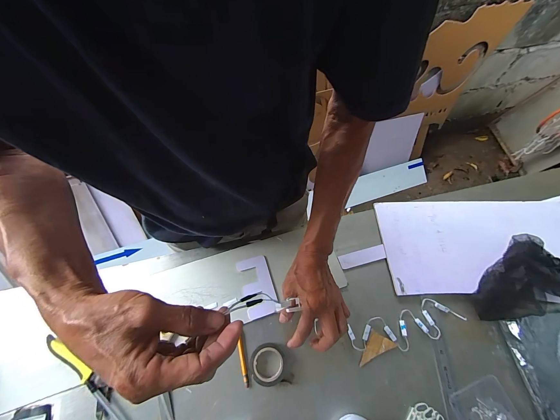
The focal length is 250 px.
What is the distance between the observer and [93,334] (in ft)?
0.59

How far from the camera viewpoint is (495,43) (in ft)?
3.64

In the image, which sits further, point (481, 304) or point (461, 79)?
point (461, 79)

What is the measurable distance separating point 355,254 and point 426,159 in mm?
1412

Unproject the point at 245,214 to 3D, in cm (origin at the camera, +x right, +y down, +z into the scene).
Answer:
(-5.0, 0.6, 36.2)

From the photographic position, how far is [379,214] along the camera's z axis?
1.819ft

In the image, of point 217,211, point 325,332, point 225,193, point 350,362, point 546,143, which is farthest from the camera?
point 546,143

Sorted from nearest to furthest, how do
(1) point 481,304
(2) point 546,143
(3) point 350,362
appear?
(3) point 350,362
(1) point 481,304
(2) point 546,143

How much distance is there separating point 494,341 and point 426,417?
20.0 cm

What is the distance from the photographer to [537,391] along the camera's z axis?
411 millimetres

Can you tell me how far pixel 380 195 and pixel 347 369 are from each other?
4.096 feet

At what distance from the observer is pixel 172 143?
0.754ft

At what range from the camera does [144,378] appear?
17.3 centimetres

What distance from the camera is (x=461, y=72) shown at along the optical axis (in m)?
1.19

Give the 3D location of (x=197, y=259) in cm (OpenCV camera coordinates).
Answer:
(-16.7, 9.9, 49.7)

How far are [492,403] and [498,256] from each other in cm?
26.0

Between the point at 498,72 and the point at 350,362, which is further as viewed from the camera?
the point at 498,72

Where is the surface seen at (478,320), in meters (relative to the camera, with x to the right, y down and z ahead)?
(0.379, 0.212, 0.473)

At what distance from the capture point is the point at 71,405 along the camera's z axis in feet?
1.27

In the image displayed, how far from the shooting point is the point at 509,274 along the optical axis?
0.46 m

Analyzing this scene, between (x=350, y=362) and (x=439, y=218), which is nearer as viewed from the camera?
(x=350, y=362)

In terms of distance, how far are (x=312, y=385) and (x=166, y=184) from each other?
0.40m

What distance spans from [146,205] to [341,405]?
430 millimetres
